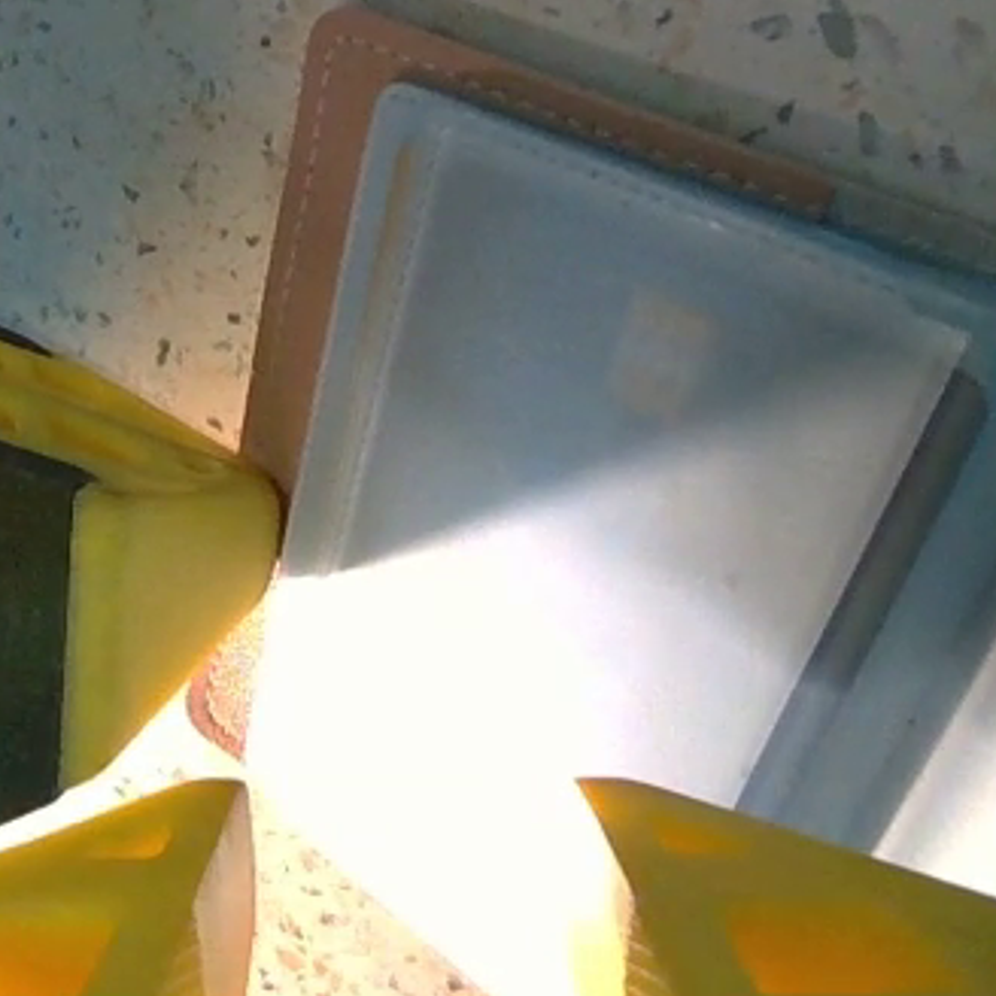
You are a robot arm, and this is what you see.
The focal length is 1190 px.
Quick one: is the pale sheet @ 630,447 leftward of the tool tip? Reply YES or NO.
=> NO.
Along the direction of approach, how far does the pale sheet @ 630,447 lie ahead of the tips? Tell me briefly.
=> 3.0 cm more.
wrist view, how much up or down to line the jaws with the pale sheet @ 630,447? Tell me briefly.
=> 1.9 cm up in the wrist view.
